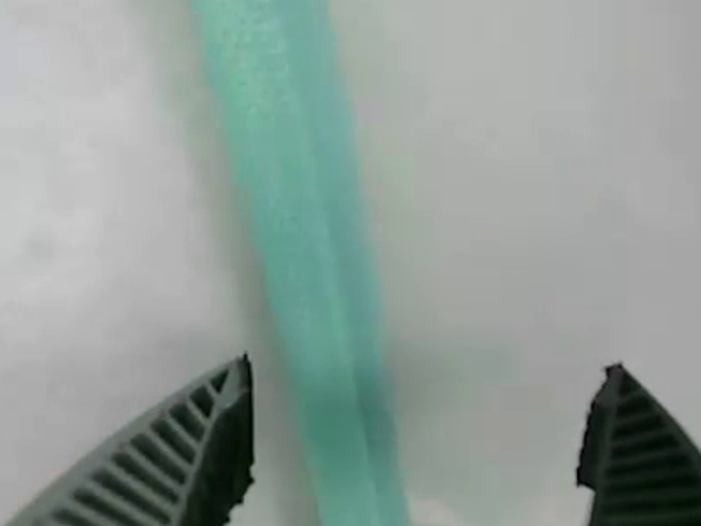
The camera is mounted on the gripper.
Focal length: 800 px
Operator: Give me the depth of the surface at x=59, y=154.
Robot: 11.0cm.
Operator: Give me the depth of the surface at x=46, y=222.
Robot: 11.5cm.
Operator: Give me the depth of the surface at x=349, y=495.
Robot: 15.7cm.
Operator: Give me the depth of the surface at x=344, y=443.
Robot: 14.9cm.
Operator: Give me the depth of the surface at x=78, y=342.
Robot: 12.7cm.
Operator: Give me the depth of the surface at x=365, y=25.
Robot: 10.9cm.
